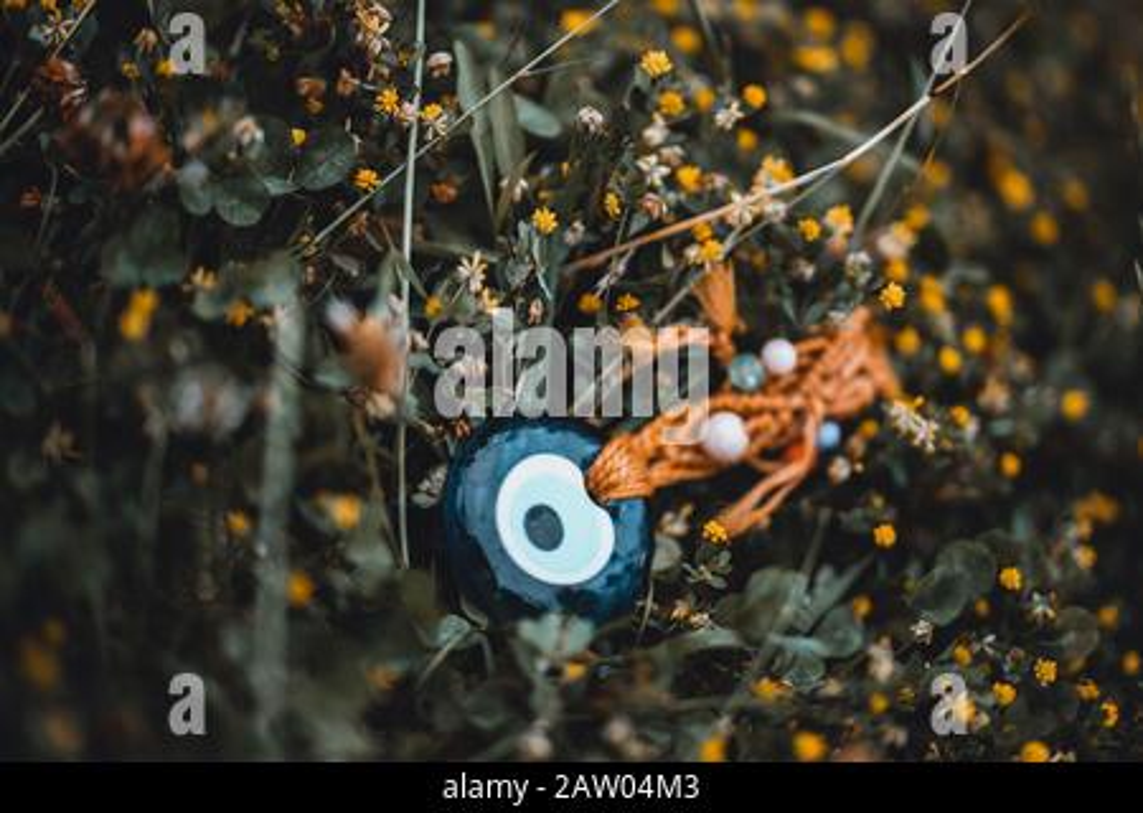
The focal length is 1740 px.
**Question:** Who's farther from the camera here, the surface at (1098, 313) or the orange macrame cord @ (763, 412)? Reply in plain English.
**Answer:** Between the orange macrame cord @ (763, 412) and the surface at (1098, 313), the one that lies farther from the camera is the surface at (1098, 313).

**Question:** What depth would a depth sensor at the camera report for the blue glass bead @ (539, 524)? Reply in plain English.
**Answer:** The blue glass bead @ (539, 524) appears at a camera distance of 13.1 inches.

**Question:** please estimate depth for the thin stem @ (275, 529)
Reply in plain English.
**Answer:** From where the picture was taken, the thin stem @ (275, 529) is about 12.5 inches away.

**Question:** Determine the distance from the surface at (453, 120) to the blue glass bead @ (539, 524). Reply in plain English.
**Answer:** In the real scene, the surface at (453, 120) and the blue glass bead @ (539, 524) are separated by 3.7 inches, point to point.

**Question:** Tell me the distance from the camera to the surface at (692, 235). Reply in plain English.
**Answer:** Looking through the camera, the surface at (692, 235) is about 15.1 inches away.

**Question:** Find the depth of the green leaf @ (478, 115). Reply in plain English.
**Answer:** Looking through the camera, the green leaf @ (478, 115) is about 14.7 inches away.

**Question:** What's the range from the camera to the surface at (986, 577)? Reply in plain English.
**Answer:** Relative to the camera, the surface at (986, 577) sits at a depth of 14.8 inches.

**Question:** Is the surface at (453, 120) more distant from the camera than 6 inches?
**Answer:** yes

